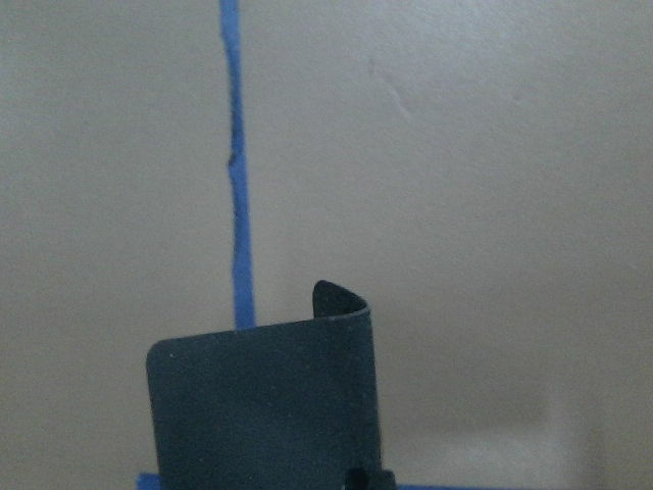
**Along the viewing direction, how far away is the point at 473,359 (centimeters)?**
19.3 centimeters

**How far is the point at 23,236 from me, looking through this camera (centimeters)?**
24.7 centimeters

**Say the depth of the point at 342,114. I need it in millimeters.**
210 millimeters

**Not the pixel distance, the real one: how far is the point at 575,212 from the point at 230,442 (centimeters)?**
15.3 centimeters

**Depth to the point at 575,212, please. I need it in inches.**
7.3 inches

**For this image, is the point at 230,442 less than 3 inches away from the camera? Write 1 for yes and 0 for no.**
0

